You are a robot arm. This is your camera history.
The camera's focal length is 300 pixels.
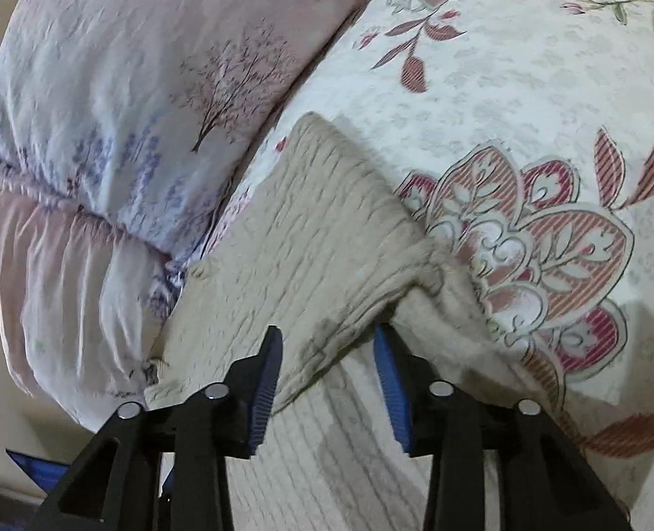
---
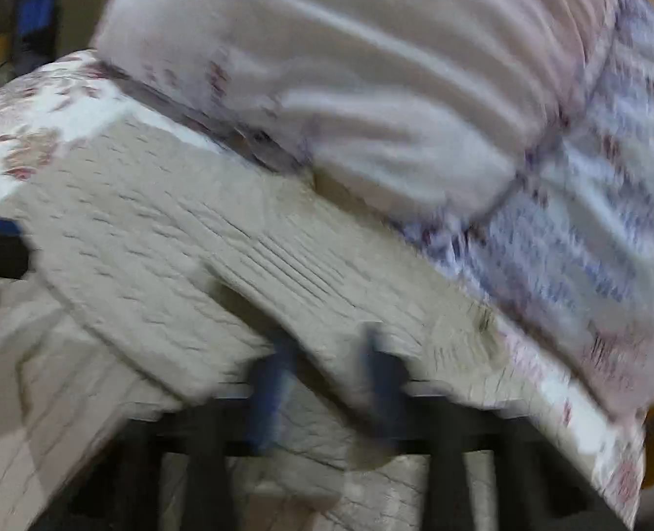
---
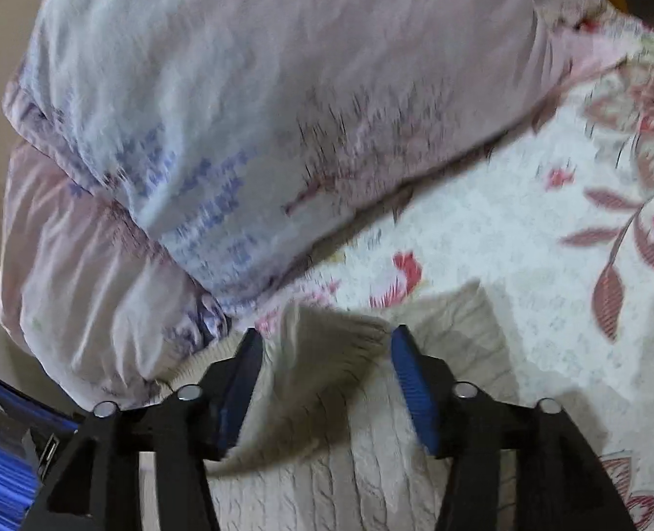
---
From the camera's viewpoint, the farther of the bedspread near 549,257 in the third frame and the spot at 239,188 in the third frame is the spot at 239,188 in the third frame.
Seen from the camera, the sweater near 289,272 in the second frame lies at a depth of 18.8 cm.
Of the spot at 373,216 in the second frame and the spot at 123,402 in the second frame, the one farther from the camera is the spot at 373,216 in the second frame.
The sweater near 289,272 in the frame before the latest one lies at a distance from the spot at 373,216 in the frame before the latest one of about 8.4 cm.
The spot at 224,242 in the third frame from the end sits 27.1 cm from the camera.
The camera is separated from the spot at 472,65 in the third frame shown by 13.5 cm.
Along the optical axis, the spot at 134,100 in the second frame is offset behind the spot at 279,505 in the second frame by 15.1 cm.
